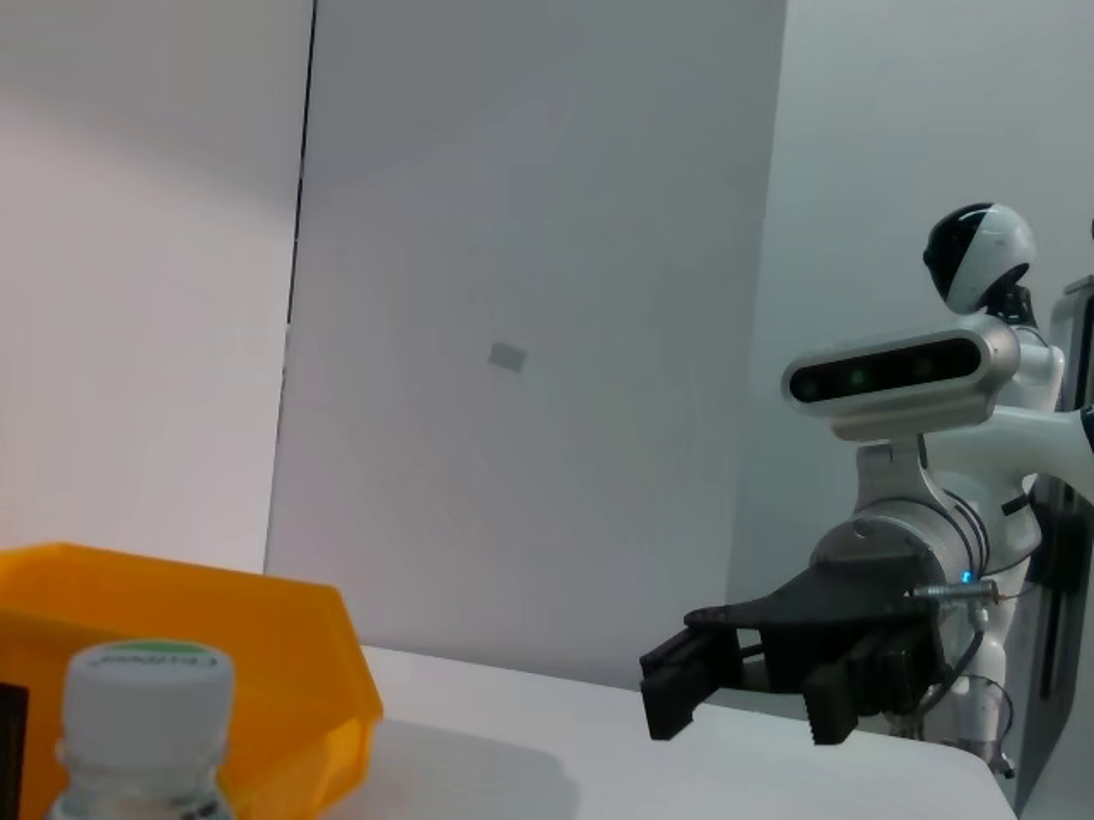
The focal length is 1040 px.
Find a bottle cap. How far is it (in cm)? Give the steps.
Position in the image: (146, 694)
Endpoints: (148, 641), (148, 769)
Apparent size = 769 − 641 = 128 px
Physical size ≈ 2.6 cm
Depth = focal length × physical size ÷ apparent size = 1040 × 2.6 ÷ 128 = 21.1 cm
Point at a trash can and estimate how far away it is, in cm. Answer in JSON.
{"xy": [294, 656], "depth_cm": 54.9}
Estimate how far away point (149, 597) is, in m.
0.57
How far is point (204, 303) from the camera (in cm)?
76.6
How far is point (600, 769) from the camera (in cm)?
65.7
